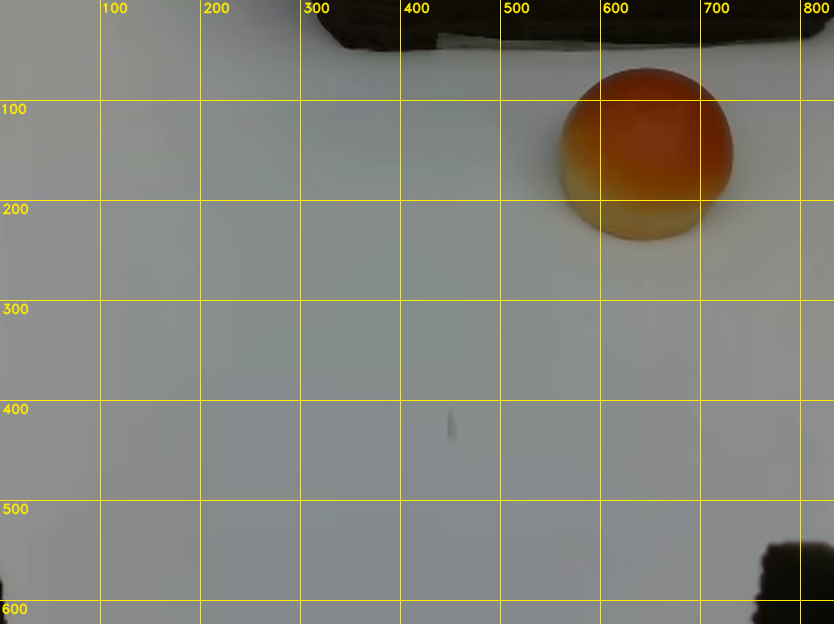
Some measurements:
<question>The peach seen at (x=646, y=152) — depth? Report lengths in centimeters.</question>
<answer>It's roughly 44.3 cm from the lens.</answer>
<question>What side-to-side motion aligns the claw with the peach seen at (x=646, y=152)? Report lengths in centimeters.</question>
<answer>I'd say 11.2 cm right.</answer>
